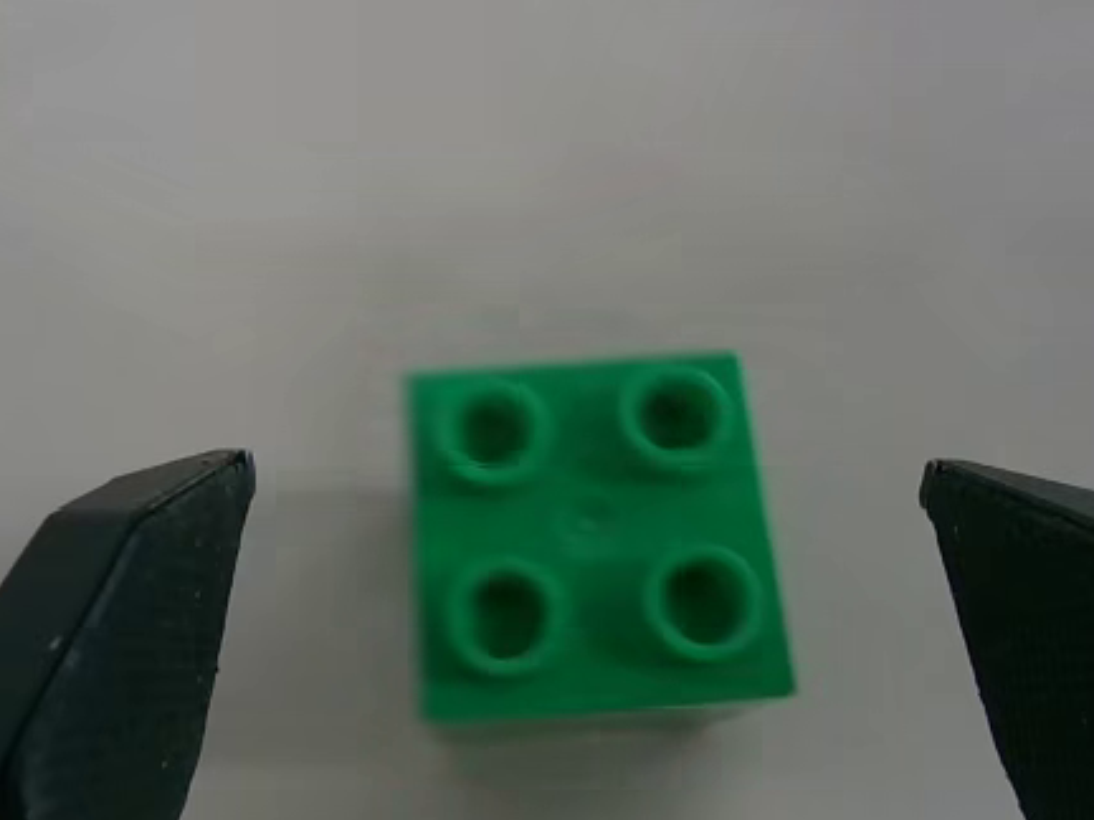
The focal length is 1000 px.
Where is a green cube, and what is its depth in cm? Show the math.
Location: (596, 540)
Endpoints: (413, 551), (766, 525)
Size in pixels = √((766 − 413)² + (551 − 525)²) = 354 px
True size ≈ 3.5 cm
Distance from the camera = focal length × true size / size in pixels = 1000 × 3.5 / 354 = 9.9 cm
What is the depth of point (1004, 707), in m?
0.086
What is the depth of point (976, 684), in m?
0.100
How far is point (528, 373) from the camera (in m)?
0.106
